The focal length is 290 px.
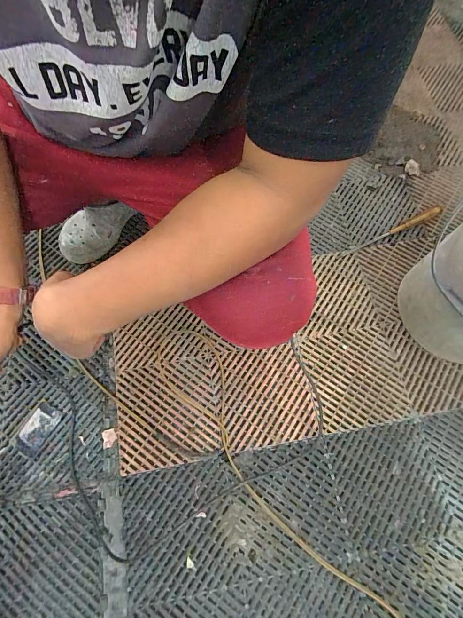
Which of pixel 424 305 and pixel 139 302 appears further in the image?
pixel 424 305

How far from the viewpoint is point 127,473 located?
0.56m

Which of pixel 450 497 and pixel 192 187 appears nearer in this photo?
pixel 192 187

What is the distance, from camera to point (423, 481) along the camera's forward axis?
556 millimetres

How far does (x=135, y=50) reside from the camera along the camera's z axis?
20.6cm

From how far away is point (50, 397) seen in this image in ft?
1.99

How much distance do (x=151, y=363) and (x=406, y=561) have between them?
23.30 inches

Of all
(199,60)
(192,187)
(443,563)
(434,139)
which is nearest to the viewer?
(199,60)

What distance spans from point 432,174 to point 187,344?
0.79 meters

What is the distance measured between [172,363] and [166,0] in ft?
1.82

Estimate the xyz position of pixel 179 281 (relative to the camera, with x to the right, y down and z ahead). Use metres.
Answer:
(-0.046, -0.024, 0.259)

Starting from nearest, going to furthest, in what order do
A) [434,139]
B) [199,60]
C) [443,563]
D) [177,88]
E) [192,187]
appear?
[199,60] < [177,88] < [192,187] < [443,563] < [434,139]

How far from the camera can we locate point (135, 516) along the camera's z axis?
540 millimetres

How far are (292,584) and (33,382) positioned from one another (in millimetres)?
623

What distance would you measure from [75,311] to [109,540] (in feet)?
1.64

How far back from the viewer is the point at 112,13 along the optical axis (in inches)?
7.48

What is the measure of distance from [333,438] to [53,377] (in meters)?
0.59

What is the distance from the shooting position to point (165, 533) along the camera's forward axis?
52.9 centimetres

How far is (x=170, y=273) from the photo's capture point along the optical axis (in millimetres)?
253

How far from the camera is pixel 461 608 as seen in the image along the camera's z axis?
496mm

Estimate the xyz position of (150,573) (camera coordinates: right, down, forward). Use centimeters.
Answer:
(-14.1, 46.0, 51.2)

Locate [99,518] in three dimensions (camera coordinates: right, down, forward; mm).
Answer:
(-243, 387, 542)

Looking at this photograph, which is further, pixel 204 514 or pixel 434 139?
pixel 434 139
